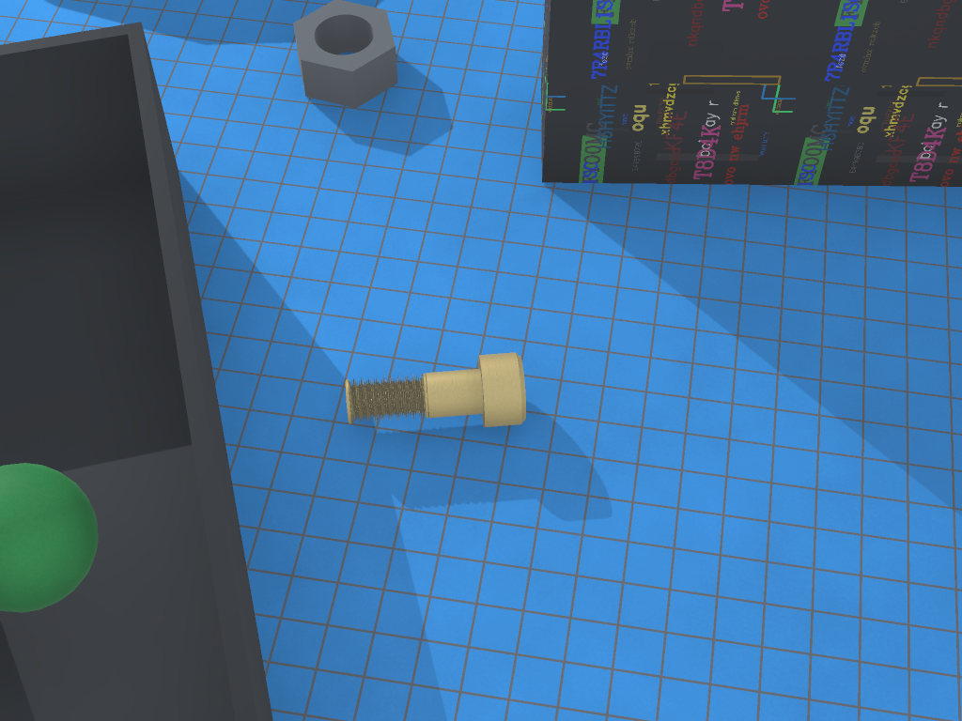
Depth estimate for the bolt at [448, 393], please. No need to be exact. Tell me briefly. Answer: Close to 48 cm.
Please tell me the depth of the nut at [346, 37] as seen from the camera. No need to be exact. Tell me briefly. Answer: The depth is 60 cm.
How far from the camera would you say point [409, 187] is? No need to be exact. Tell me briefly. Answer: About 56 cm from the camera.
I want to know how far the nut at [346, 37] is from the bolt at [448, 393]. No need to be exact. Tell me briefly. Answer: Straight line: 19 cm.
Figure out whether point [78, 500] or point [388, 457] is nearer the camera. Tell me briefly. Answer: Point [78, 500] is in front.
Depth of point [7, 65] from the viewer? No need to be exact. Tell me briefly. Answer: Point [7, 65] sits about 50 cm away.
